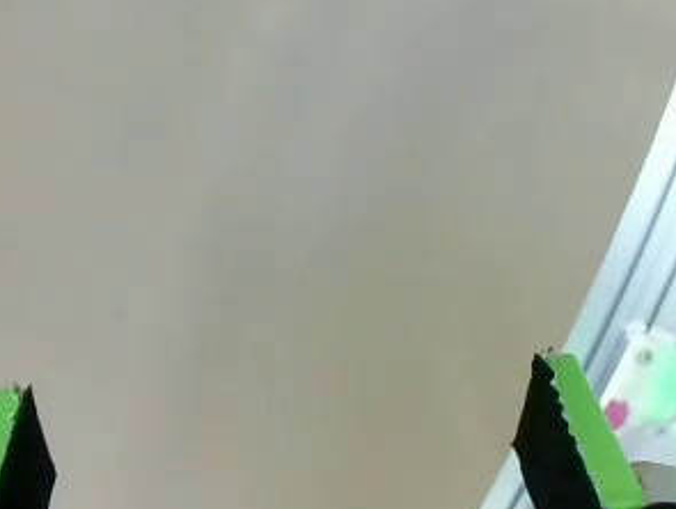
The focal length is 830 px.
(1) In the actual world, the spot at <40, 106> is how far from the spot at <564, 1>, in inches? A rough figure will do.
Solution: It comes to 10 in.
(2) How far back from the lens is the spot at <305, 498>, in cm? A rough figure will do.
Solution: Looks like 43 cm.
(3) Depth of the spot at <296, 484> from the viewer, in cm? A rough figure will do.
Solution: Around 43 cm.
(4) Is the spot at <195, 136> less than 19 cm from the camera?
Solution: No.
